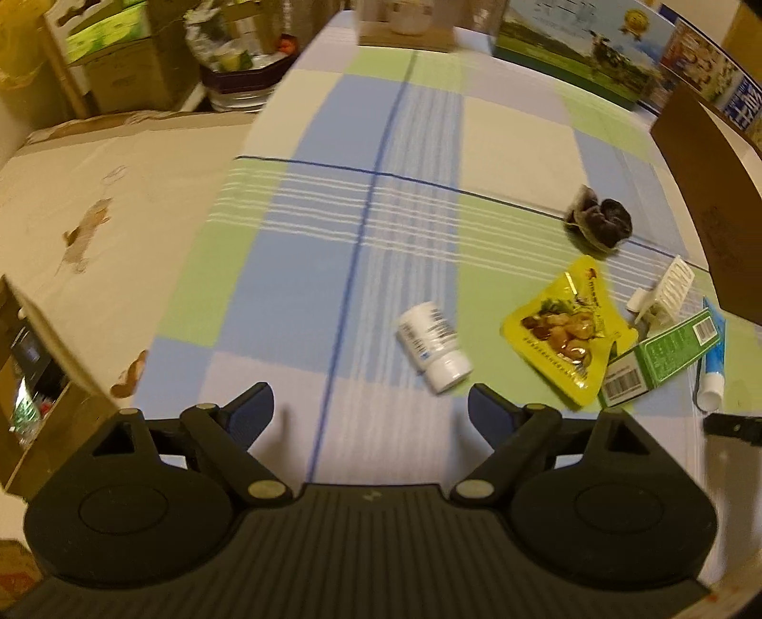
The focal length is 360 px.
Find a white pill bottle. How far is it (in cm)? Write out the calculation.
Pixel: (429, 340)
Edges: (410, 308), (456, 383)
Size in the image = sqrt((456 - 410)**2 + (383 - 308)**2) = 88 px
Actual size ~ 4.9 cm
Distance from the camera = focal length * actual size / size in the image = 360 * 4.9 / 88 = 20.0 cm
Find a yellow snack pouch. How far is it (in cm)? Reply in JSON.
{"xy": [567, 329], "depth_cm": 21.0}
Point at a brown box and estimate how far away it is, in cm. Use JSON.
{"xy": [83, 407], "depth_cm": 33.2}
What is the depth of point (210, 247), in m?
0.237
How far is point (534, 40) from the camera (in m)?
0.384
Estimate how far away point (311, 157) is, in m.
0.286
